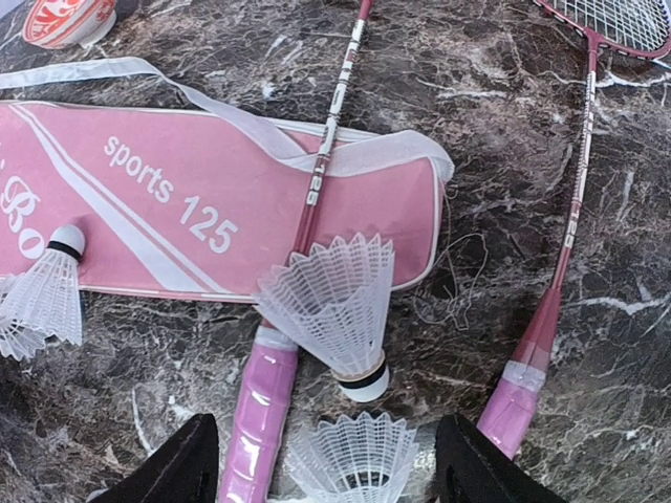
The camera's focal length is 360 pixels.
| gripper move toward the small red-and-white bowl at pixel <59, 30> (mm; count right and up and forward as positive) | (-229, +169, +205) |
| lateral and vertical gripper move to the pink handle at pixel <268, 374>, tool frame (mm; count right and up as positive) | (-29, -40) |
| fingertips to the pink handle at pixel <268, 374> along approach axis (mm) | 64 |
